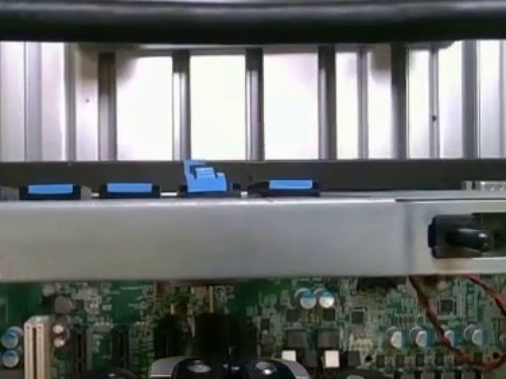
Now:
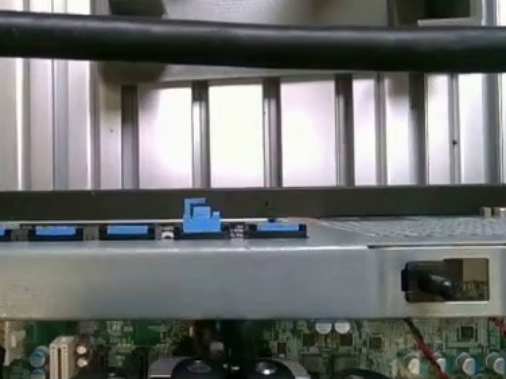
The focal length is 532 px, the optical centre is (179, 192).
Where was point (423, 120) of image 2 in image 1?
[404, 95]
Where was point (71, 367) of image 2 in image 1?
[47, 348]
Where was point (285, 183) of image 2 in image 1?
[268, 157]
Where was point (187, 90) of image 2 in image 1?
[168, 59]
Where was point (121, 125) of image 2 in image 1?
[98, 95]
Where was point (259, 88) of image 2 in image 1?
[242, 58]
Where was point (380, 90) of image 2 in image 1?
[362, 64]
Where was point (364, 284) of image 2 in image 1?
[390, 239]
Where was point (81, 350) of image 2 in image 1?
[58, 329]
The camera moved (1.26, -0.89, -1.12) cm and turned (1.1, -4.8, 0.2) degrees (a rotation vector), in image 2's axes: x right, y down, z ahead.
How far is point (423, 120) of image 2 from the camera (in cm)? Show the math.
Same point in image 1: (404, 95)
Lens distortion: small
With the camera's turn undone = (404, 95) rotated by (-1.1, 4.8, -0.2) degrees = (457, 101)
Shift in x = 457 - 423 = 34 px
Pixels from centre = 457 - 179 = 278 px
Depth = (focal length · move right - pixels from centre · move ahead) / shift = (532 · 1.26 - 278 · (-1.12)) / 34 = (670.32 - (-311.36)) / 34 = 981.68 / 34 = 28.9 cm
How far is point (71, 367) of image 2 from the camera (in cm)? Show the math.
Same point in image 1: (47, 348)
Lens distortion: small
With the camera's turn undone = (47, 348) rotated by (-1.1, 4.8, -0.2) degrees = (93, 357)
Shift in x = 93 - 71 = 22 px
Pixels from centre = 93 - 179 = -86 px
Depth = (focal length · move right - pixels from centre · move ahead) / shift = (532 · 1.26 - (-86) · (-1.12)) / 22 = (670.32 - 96.32) / 22 = 574 / 22 = 26.1 cm
